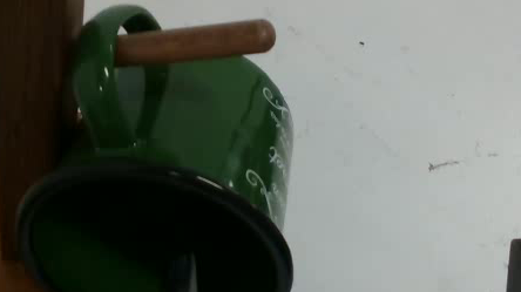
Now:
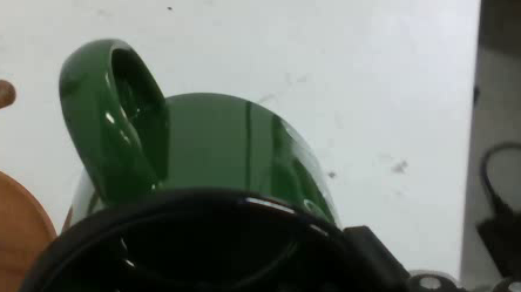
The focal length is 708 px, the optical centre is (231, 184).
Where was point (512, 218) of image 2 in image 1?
out of view
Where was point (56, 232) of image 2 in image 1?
hidden
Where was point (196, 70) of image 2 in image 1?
[379, 113]
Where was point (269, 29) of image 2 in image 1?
[463, 93]
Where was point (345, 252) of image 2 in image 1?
moved
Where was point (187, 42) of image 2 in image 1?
[374, 83]
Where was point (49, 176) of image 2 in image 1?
hidden
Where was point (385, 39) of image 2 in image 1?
out of view
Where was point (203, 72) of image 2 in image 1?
[386, 117]
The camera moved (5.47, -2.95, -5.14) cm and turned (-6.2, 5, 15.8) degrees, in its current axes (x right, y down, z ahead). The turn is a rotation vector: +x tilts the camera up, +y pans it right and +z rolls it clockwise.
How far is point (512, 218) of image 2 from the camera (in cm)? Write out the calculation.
In image 1: out of view, so can't triangulate
Depth ≈ 108.9 cm
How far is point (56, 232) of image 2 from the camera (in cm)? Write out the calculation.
In image 1: hidden, so can't triangulate
Depth ≈ 40.4 cm
